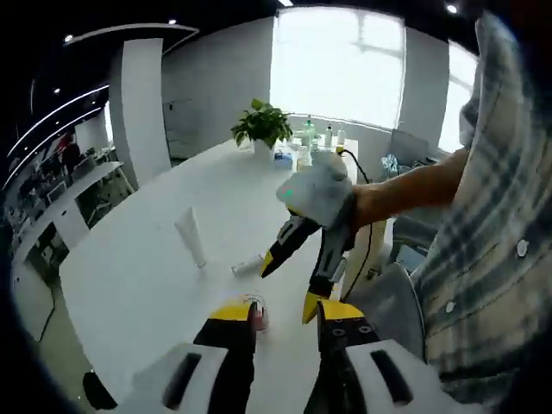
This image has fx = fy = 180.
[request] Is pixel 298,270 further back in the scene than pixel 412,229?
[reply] No
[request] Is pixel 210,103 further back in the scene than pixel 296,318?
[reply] Yes
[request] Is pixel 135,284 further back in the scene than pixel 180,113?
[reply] No
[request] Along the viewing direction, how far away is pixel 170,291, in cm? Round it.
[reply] 39 centimetres
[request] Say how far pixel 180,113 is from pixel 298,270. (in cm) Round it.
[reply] 350 centimetres
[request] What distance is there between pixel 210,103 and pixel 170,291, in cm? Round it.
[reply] 297 centimetres
